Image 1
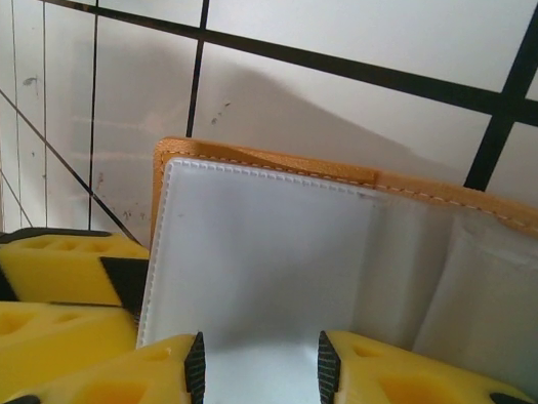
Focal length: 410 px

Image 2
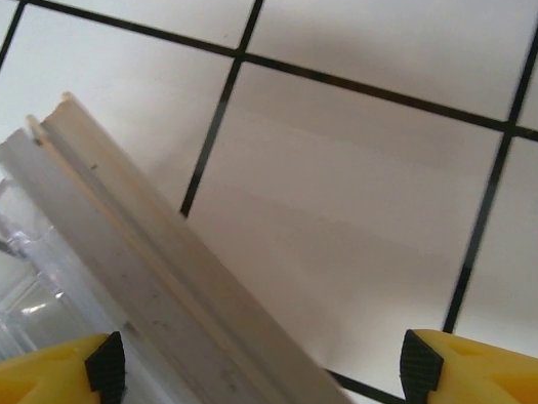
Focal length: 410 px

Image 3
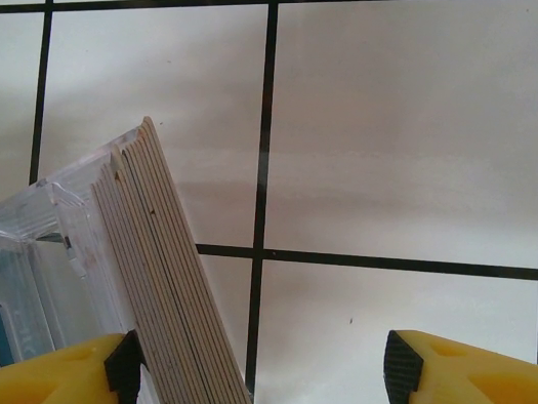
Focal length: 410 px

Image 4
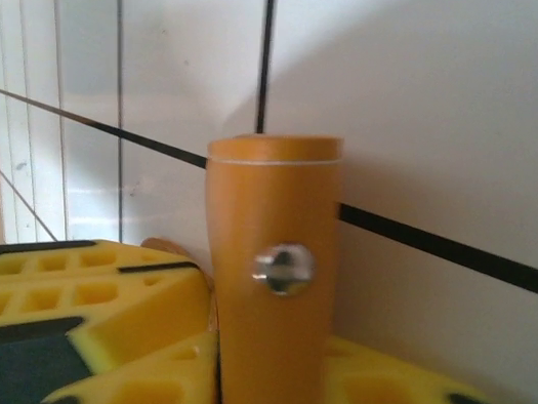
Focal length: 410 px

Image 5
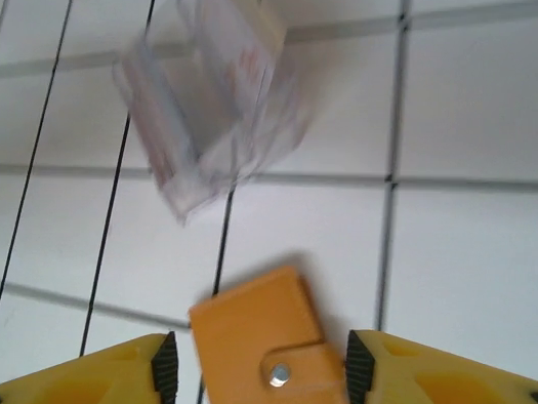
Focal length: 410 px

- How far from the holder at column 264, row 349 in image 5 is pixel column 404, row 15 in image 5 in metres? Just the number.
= 0.213
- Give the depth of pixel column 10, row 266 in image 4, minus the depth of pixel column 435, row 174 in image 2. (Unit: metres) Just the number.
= -0.032
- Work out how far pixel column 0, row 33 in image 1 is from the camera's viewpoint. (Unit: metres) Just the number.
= 0.388
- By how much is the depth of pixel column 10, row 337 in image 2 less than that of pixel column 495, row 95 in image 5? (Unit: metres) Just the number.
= 0.070
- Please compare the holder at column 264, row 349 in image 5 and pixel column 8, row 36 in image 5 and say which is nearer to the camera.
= holder at column 264, row 349 in image 5
